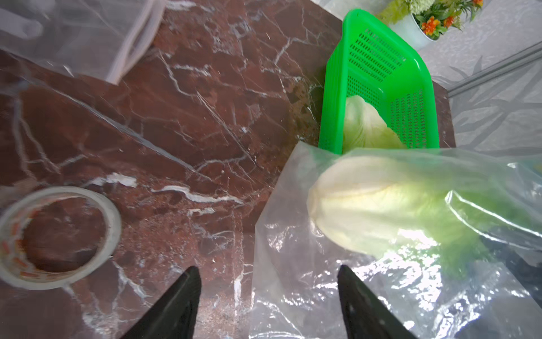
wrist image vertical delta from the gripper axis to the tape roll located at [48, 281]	8.6 centimeters down.
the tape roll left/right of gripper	Left.
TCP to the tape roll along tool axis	5.5 centimeters.
